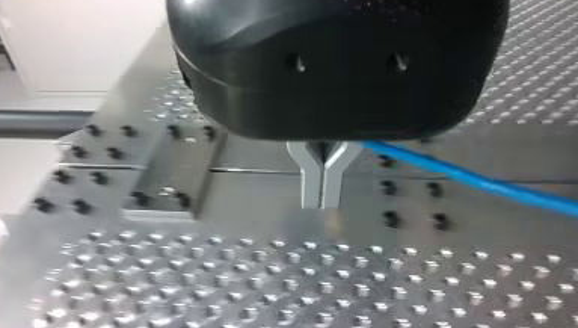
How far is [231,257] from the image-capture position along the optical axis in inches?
10.99

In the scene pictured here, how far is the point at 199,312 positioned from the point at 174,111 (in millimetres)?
214

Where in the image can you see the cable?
[489,186]

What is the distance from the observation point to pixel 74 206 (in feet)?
1.052

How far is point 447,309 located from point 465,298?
0.013 metres

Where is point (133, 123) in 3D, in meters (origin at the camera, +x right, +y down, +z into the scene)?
(-0.135, -0.035, 0.401)

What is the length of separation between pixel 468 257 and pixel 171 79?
1.062 feet

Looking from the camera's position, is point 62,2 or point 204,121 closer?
point 204,121

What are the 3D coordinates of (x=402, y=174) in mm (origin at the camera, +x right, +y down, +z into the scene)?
(81, 8, 327)

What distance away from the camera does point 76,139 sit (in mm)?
385

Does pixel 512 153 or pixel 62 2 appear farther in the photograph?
pixel 62 2

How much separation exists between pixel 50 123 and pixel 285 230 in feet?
1.008

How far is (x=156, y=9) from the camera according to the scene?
4.979 ft

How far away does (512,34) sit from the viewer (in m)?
0.490

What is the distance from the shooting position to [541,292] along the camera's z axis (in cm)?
24.8

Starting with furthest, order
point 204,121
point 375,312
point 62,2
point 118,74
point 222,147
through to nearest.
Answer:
point 118,74 → point 62,2 → point 204,121 → point 222,147 → point 375,312

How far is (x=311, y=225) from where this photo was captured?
29.5 cm

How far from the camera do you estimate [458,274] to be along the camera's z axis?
0.260m
